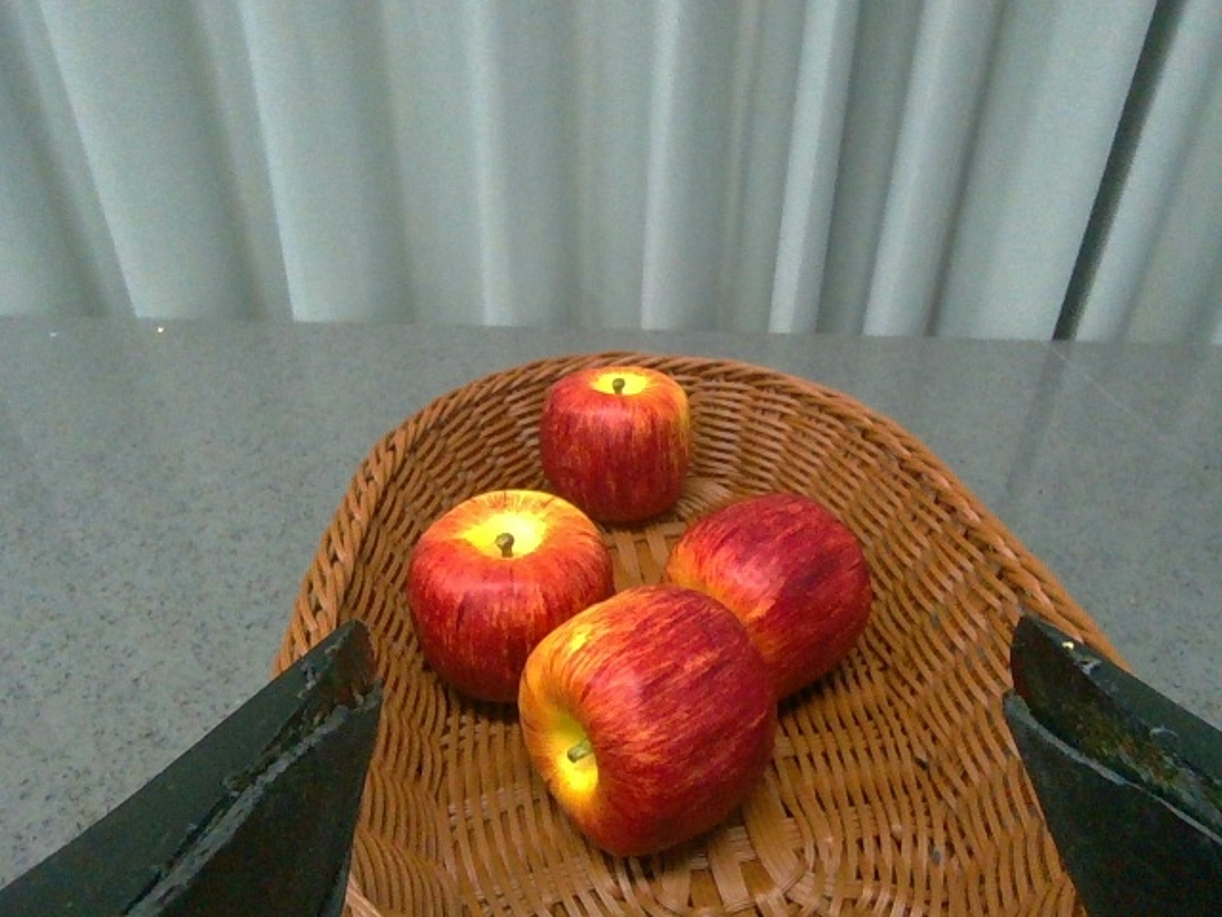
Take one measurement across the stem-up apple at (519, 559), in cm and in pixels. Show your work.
Actual span ~ 6.9 cm
Opposite edges: (430, 660), (570, 503)
Apparent span = sqrt((570 - 430)**2 + (660 - 503)**2) = 210 px
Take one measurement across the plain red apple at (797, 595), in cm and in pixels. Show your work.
Actual span ~ 6.4 cm
Opposite edges: (717, 510), (848, 650)
Apparent span = sqrt((848 - 717)**2 + (650 - 510)**2) = 192 px
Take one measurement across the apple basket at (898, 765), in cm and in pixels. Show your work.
Actual span ~ 24.2 cm
Opposite edges: (285, 635), (1102, 635)
Apparent span = 1102 - 285 = 817 px
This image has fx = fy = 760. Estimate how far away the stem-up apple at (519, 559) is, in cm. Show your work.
Depth = focal length * actual span / apparent span = 760 * 6.9 / 210 = 25.0 cm
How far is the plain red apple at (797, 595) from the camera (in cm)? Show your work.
Depth = focal length * actual span / apparent span = 760 * 6.4 / 192 = 25.3 cm
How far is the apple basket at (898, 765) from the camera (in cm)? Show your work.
Depth = focal length * actual span / apparent span = 760 * 24.2 / 817 = 22.5 cm
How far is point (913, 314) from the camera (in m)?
0.64
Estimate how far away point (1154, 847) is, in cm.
7.5
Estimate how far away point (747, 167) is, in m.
0.61
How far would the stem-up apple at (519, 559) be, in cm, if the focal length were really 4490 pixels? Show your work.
Depth = focal length * actual span / apparent span = 4490 * 6.9 / 210 = 147.5 cm
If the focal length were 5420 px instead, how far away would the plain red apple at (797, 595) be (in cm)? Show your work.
Depth = focal length * actual span / apparent span = 5420 * 6.4 / 192 = 180.7 cm
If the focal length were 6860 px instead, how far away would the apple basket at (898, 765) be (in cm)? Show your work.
Depth = focal length * actual span / apparent span = 6860 * 24.2 / 817 = 203.2 cm
